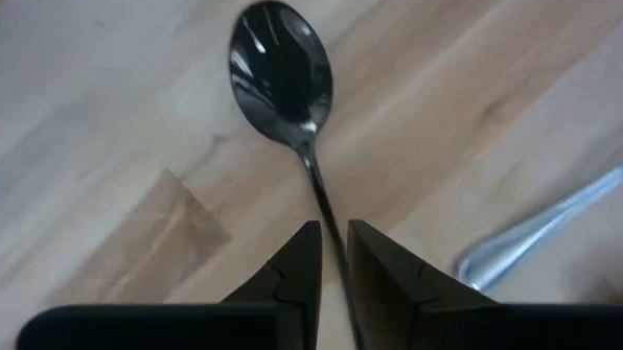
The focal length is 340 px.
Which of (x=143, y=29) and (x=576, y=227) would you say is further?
(x=576, y=227)

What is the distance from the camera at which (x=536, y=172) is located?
0.510 ft

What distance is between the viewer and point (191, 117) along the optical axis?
14.0 centimetres

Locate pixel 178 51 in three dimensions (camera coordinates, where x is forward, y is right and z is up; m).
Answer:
(0.138, -0.055, 0.051)

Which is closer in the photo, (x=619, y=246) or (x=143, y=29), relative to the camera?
(x=143, y=29)

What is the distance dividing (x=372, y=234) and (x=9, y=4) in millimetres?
163

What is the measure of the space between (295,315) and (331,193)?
10.6 cm

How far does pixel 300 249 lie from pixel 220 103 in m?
0.084

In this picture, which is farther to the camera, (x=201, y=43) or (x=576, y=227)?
(x=576, y=227)

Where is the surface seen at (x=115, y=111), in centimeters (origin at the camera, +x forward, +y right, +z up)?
(13.7, -8.1, 2.6)

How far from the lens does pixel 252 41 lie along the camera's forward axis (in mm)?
125

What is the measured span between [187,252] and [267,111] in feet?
0.227

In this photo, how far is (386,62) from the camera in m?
0.146

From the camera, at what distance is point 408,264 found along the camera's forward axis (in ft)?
0.242

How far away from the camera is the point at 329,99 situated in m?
0.142

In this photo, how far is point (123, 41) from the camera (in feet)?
0.446

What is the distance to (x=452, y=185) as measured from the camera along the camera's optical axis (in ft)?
0.500

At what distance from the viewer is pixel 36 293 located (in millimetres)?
140

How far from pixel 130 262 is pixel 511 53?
19.0 centimetres

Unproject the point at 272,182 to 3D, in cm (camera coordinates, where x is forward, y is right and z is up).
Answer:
(14.5, -1.7, -0.3)

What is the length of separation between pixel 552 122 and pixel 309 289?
150mm
